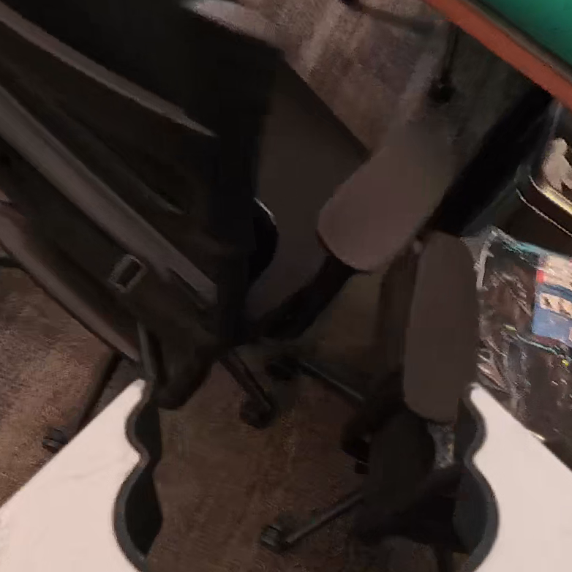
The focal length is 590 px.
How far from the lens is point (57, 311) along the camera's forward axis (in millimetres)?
1263

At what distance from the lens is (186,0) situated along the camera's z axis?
0.979 feet

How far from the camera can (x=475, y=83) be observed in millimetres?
2008

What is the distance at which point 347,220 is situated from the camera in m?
0.707

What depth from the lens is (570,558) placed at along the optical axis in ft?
0.244

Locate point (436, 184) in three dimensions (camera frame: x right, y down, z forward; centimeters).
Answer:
(18.8, -10.7, 76.6)

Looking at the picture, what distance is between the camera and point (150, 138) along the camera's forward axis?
372 mm

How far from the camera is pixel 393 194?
74.0 cm

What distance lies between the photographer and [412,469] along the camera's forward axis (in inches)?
29.52

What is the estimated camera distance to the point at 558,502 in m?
0.086
